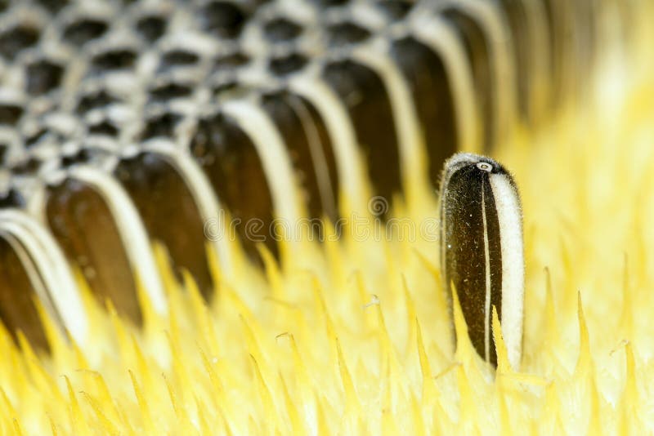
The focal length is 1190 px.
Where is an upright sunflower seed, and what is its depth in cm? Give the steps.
Location: (483, 249)
Edge pixels: (470, 154), (496, 363)
Span in pixels = √((496 − 470)² + (363 − 154)²) = 211 px
Physical span ≈ 1.1 cm
Distance from the camera = focal length × physical span / span in pixels = 1190 × 1.1 / 211 = 6.2 cm
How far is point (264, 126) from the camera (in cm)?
7.4
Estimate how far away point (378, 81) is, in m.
0.076
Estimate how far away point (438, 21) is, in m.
0.079
